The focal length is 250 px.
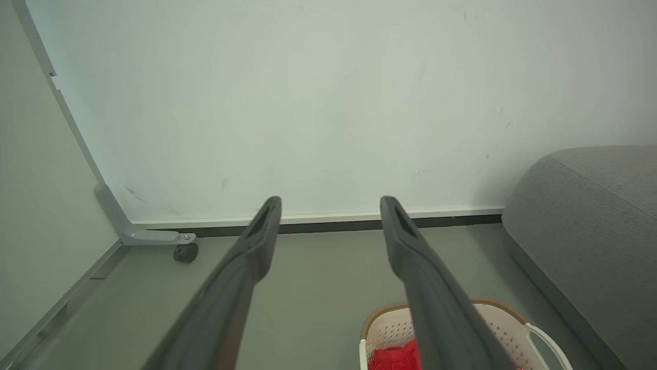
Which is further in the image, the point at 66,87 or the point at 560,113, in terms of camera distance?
the point at 560,113

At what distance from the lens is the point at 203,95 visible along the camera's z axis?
56.7cm

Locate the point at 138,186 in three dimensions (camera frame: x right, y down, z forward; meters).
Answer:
(-0.531, -0.028, 0.672)

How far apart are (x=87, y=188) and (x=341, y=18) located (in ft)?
2.29

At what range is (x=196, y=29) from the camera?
19.67 inches

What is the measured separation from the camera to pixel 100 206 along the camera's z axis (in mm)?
597

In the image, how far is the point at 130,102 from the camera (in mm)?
560

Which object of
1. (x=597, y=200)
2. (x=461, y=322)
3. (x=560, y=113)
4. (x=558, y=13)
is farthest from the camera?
(x=560, y=113)

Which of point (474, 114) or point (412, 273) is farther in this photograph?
point (474, 114)

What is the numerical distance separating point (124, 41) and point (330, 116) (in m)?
0.47

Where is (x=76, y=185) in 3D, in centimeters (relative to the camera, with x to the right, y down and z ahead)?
(-57.7, -2.6, 53.4)

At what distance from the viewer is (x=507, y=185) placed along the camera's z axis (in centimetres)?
74.4

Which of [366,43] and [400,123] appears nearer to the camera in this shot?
[366,43]

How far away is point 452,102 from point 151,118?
73.9cm

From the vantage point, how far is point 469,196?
0.76 metres

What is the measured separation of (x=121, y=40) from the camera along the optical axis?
1.629 ft

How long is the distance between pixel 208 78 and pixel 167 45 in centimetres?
10.1

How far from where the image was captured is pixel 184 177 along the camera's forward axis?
66.8 centimetres

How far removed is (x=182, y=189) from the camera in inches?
27.05

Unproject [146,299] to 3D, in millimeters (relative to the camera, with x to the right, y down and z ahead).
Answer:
(-454, 256, 593)

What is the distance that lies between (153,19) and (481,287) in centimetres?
97.3

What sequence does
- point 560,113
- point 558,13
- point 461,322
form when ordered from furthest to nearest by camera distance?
1. point 560,113
2. point 558,13
3. point 461,322

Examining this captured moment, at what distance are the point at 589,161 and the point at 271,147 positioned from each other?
0.71m
